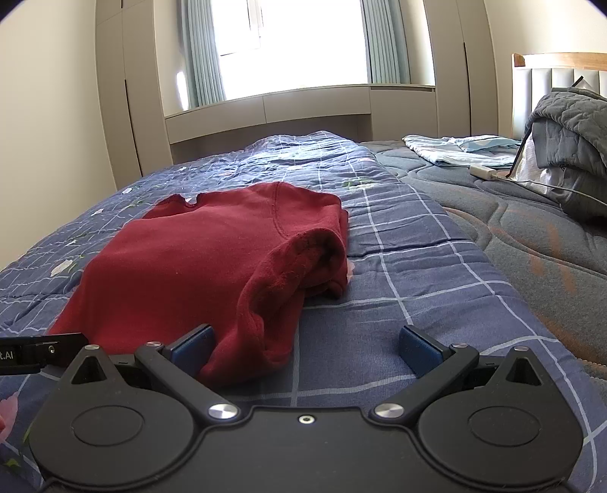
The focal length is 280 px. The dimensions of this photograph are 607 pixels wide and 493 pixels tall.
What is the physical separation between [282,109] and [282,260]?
177.3 cm

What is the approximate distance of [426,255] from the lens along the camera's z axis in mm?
232

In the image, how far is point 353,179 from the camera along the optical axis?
477mm

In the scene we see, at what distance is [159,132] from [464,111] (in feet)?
7.043

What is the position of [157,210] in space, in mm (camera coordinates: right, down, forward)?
(-189, -61, 317)

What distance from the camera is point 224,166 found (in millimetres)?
933

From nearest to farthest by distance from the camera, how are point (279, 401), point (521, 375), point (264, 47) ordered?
point (521, 375), point (279, 401), point (264, 47)

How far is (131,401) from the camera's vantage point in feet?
0.168

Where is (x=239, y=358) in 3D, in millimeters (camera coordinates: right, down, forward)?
(-28, 41, 111)

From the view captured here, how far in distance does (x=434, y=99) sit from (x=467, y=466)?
206.9 centimetres

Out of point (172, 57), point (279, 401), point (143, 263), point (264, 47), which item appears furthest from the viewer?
point (264, 47)

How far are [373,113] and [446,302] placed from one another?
179.3 centimetres

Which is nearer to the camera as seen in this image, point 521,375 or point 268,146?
point 521,375

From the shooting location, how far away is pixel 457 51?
4.472ft

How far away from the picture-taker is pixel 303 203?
0.293 m

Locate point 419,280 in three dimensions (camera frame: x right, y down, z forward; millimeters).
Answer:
(83, 16, 201)

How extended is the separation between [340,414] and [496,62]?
7.813ft

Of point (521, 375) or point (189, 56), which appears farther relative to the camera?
point (189, 56)

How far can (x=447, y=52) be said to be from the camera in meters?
1.378

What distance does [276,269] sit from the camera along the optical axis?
137mm

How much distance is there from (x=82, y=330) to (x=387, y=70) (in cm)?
244.0

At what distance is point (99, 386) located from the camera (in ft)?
0.175
